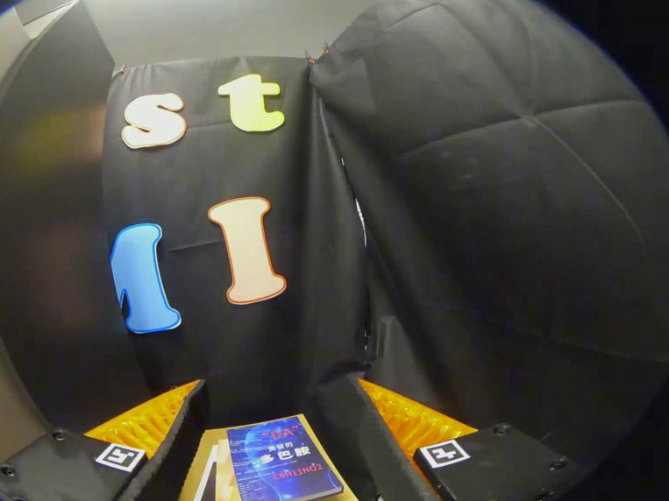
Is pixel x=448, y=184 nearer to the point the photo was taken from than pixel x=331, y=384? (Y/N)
Y.
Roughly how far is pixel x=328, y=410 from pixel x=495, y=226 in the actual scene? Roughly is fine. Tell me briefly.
Close to 783 millimeters.
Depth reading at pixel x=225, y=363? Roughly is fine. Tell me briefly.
Pixel x=225, y=363 sits about 664 millimeters away.
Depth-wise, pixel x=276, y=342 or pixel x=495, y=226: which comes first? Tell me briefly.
Pixel x=495, y=226 is closer to the camera.
